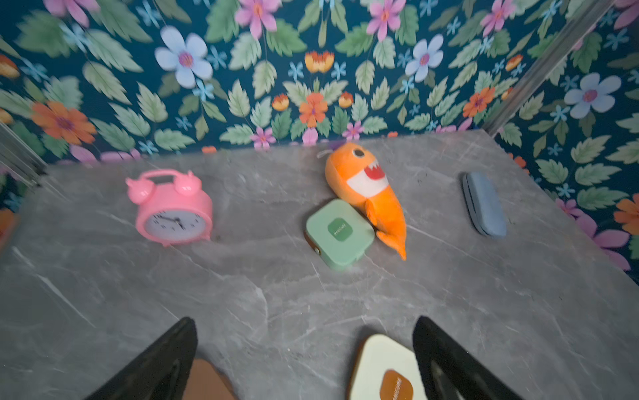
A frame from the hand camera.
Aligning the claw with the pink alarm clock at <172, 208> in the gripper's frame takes 0.194 metres to the left and 0.064 metres down.
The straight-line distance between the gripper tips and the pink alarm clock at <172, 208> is 0.297 metres.
